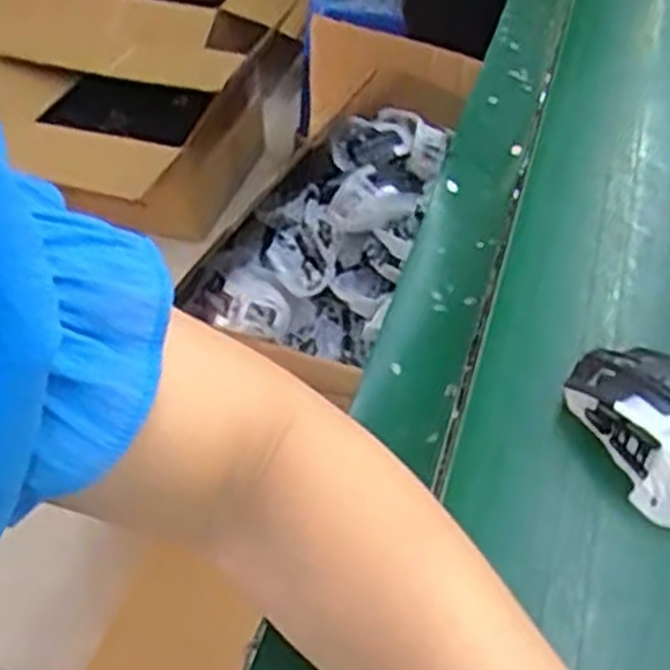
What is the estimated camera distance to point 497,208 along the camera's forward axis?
54.9 cm

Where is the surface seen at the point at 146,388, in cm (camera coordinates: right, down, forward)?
(-5.1, 1.5, 23.8)

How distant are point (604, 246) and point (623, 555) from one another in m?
0.223

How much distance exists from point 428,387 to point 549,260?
0.439 ft

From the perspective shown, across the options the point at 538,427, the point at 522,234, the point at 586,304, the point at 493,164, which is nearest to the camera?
the point at 538,427

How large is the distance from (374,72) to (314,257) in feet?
0.871

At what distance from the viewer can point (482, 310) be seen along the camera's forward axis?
0.479 metres

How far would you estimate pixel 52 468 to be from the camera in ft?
0.766

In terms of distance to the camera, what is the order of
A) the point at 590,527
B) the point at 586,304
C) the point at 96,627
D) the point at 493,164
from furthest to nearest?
the point at 96,627
the point at 493,164
the point at 586,304
the point at 590,527

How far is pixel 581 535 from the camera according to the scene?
1.216 ft

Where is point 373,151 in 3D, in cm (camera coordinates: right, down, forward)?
(4.8, -22.1, 104.8)

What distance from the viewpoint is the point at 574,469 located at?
0.403 meters

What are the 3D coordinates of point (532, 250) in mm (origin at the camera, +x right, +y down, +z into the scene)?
(121, -52, 512)

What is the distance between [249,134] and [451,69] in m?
0.757

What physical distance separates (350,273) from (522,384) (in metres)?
0.553

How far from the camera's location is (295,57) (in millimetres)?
1890

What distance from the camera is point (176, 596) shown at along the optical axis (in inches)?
30.45

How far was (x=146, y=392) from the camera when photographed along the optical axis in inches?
9.34

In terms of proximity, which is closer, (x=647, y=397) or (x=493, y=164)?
(x=647, y=397)

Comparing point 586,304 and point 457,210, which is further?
point 457,210

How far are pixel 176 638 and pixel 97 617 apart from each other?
72 mm

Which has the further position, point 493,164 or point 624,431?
point 493,164

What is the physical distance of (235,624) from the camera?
0.774m
